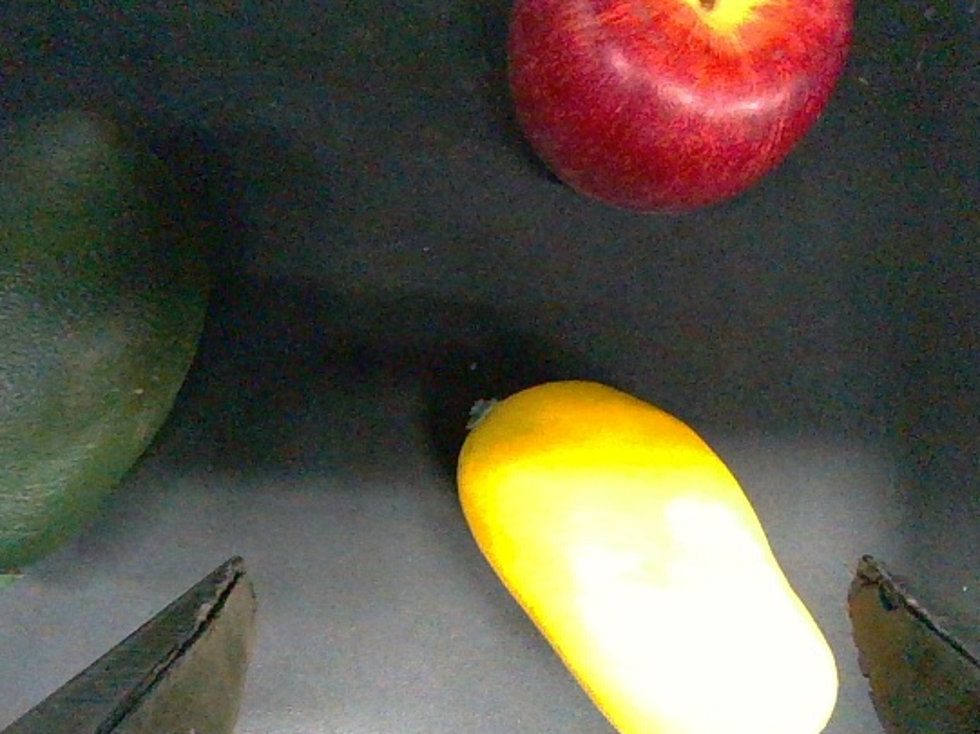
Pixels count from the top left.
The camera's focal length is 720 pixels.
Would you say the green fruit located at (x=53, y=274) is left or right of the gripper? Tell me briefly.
The green fruit? left.

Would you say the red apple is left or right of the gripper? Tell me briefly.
The red apple? right.

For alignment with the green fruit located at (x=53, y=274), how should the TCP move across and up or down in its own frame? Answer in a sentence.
Go 8.6 cm to the left and 2.7 cm up.

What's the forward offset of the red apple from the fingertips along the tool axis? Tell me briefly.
Approximately 9.0 cm.

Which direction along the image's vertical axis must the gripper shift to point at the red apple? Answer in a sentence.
Nudge it up.

